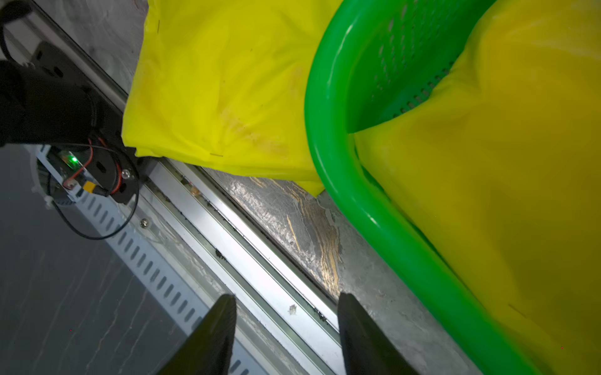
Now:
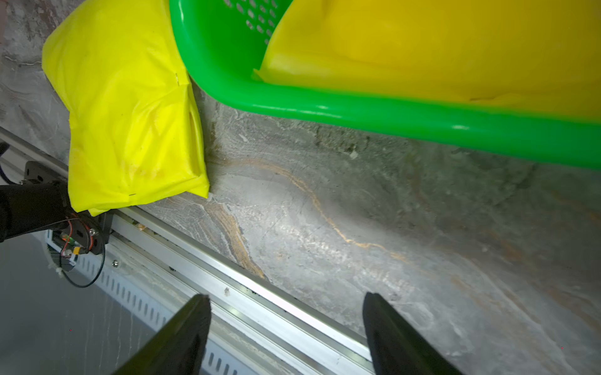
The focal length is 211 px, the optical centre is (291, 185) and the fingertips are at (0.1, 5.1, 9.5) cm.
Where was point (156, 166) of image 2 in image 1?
[278, 137]
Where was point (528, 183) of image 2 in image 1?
out of view
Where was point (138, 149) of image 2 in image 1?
[258, 105]
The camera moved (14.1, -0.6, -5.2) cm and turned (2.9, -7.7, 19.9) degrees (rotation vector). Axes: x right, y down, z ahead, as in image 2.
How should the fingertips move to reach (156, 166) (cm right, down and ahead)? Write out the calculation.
Same point in image 1: (278, 137)
Lens distortion: small
With the camera's turn undone = (278, 137) rotated by (-2.9, 7.7, -19.9) degrees = (292, 150)
Disparity in x = 292 − 156 = 136 px
Pixels from centre = 292 − 291 = 1 px
Depth = (focal length × move right − pixels from centre × move ahead) / disparity = (211 × 14.1 − 1 × (-5.2)) / 136 = (2975.1 − (-5.2)) / 136 = 2980.3 / 136 = 21.9 cm
Right of the camera = (x − centre x) × depth / focal length = (156 − 291) × 21.9 / 211 = -14.0 cm
Down from the camera = (y − centre y) × depth / focal length = (166 − 185) × 21.9 / 211 = -2.0 cm
From the fingertips = (right, down, depth) − fingertips = (-14.0, -2.0, 21.9) − (0.1, 5.1, 9.5) = (-14.1, -7.1, 12.4) cm
Between the fingers? no
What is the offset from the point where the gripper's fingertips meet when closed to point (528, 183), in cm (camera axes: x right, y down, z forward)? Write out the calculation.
Same point in image 1: out of view, so can't triangulate
Depth by eye ≈ 15.2 cm
Right of the camera = (x − centre x) × depth / focal length = (528 − 291) × 15.2 / 211 = 17.1 cm
Down from the camera = (y − centre y) × depth / focal length = (183 − 185) × 15.2 / 211 = -0.1 cm
From the fingertips = (right, down, depth) − fingertips = (17.1, -0.1, 15.2) − (0.1, 5.1, 9.5) = (17.0, -5.2, 5.7) cm
Between the fingers? no
